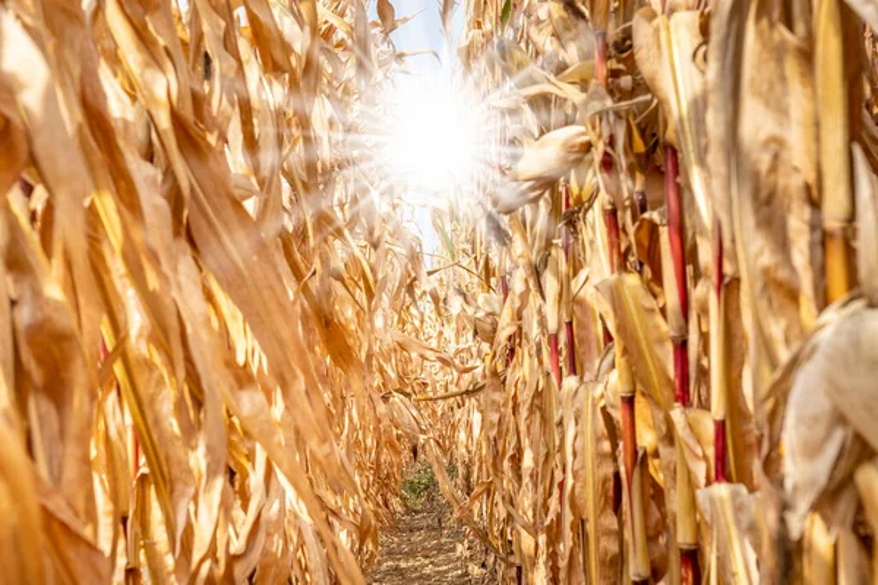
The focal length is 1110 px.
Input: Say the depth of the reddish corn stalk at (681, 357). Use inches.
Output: About 63.8 in
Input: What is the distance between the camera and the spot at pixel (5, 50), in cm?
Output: About 104.4 cm
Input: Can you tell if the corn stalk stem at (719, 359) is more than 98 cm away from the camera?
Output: Yes
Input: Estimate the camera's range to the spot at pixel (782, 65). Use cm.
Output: About 132.9 cm
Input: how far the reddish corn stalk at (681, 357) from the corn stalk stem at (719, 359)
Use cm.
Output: About 15.7 cm
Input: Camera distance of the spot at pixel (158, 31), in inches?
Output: About 55.0 in
